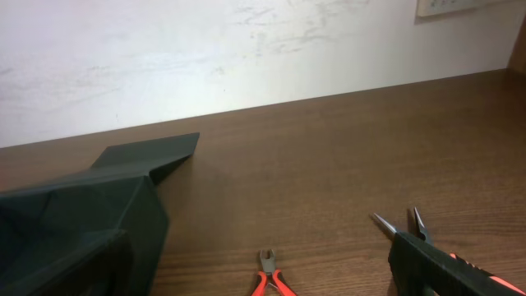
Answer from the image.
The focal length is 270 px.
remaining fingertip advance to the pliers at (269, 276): 11.6 cm
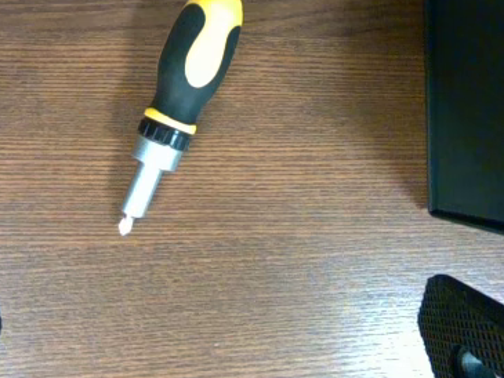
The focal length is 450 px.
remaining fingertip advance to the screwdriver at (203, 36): 11.8 cm
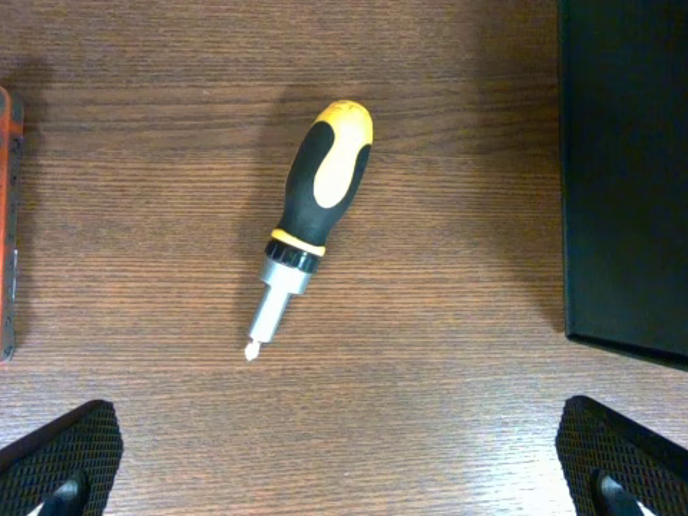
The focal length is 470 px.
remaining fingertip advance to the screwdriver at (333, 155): 11.9 cm
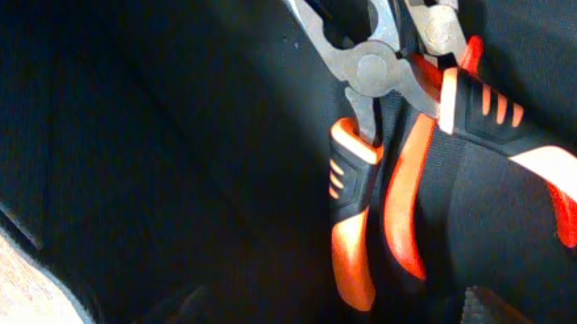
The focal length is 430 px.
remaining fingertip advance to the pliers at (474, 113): 3.4 cm
